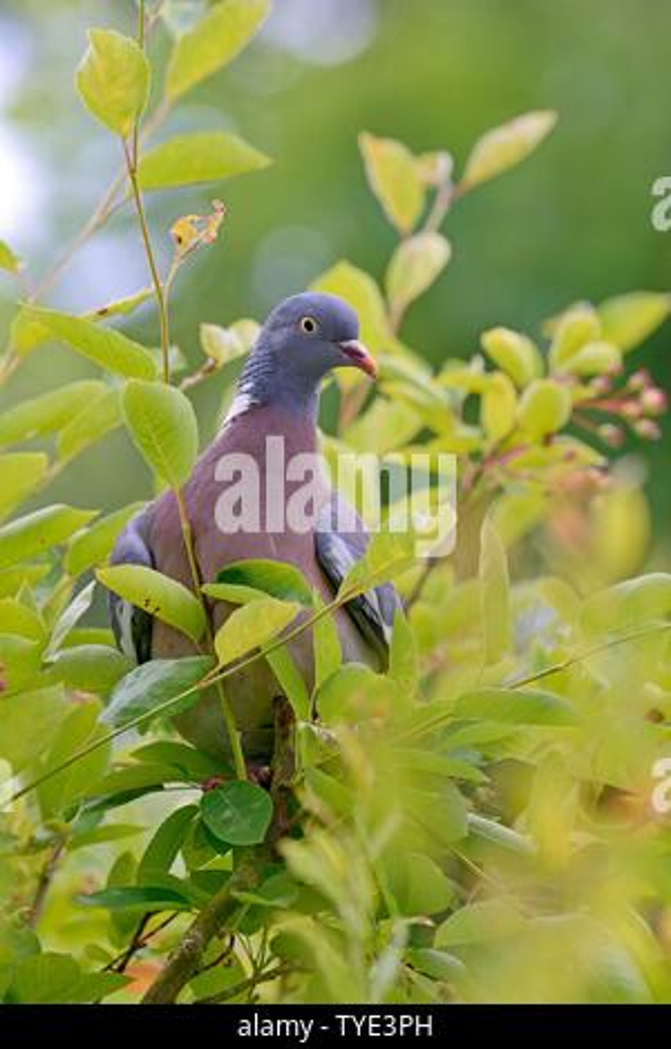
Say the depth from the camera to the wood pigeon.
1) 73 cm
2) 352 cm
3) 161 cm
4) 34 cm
3
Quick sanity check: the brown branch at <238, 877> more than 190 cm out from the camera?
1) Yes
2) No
2
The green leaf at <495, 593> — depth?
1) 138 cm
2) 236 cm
1
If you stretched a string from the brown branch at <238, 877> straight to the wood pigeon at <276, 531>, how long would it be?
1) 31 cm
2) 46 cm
1
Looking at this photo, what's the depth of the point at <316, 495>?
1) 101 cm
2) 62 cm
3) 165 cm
3
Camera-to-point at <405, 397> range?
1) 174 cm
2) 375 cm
1
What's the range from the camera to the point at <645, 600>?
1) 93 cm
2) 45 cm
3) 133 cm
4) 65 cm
3
